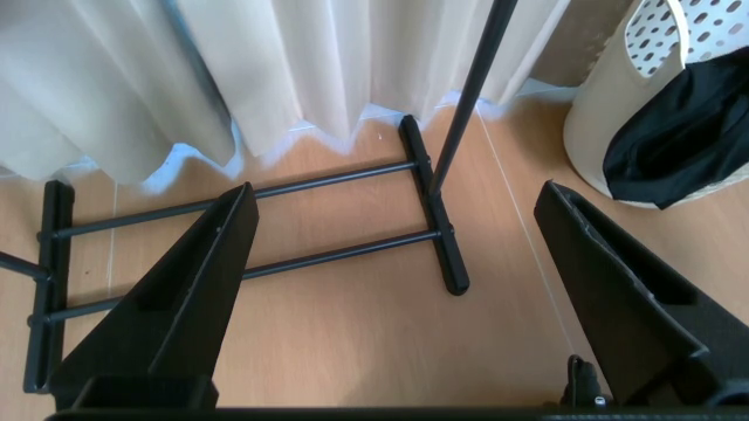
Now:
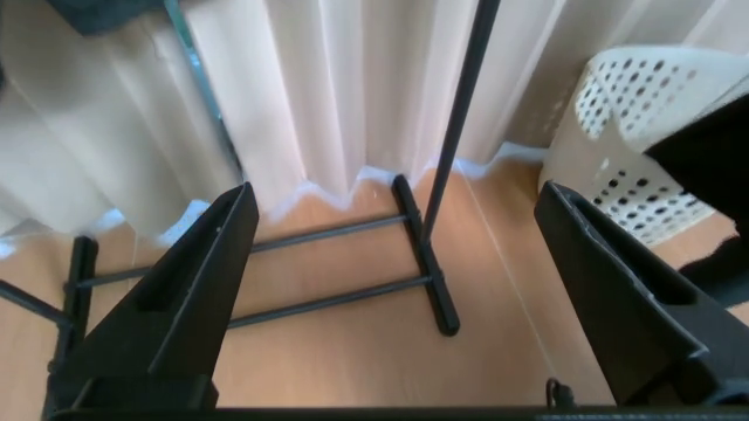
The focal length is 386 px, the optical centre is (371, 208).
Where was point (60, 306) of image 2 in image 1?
[35, 260]
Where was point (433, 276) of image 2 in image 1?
[442, 231]
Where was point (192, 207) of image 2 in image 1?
[176, 150]
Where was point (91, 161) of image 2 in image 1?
[43, 96]
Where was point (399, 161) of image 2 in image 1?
[408, 100]
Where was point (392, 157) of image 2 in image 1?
[400, 95]
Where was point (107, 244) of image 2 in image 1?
[83, 190]
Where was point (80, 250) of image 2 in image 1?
[52, 197]
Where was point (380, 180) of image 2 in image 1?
[386, 121]
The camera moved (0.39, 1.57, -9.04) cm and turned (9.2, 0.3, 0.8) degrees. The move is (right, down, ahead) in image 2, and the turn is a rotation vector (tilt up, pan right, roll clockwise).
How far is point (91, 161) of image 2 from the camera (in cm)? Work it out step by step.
Same point in image 1: (43, 96)
Lens distortion: small
Without the rotation = (43, 96) rotated by (-9.2, -0.3, -0.8) degrees = (49, 165)
Shift in x = 49 - 91 = -42 px
Pixels from centre = 49 - 371 = -322 px
Depth = (focal length * move right - pixels from centre * move ahead) / shift = (386 * 0.39 - (-322) * (-9.04)) / (-42) = (150.54 - 2910.88) / (-42) = -2760.34 / (-42) = 65.7 cm
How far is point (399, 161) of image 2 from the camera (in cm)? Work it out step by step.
Same point in image 1: (408, 100)
Lens distortion: small
Without the rotation = (408, 100) rotated by (-9.2, -0.3, -0.8) degrees = (404, 164)
Shift in x = 404 - 399 = 5 px, too small to triangulate
Estimated depth ≈ 93.5 cm
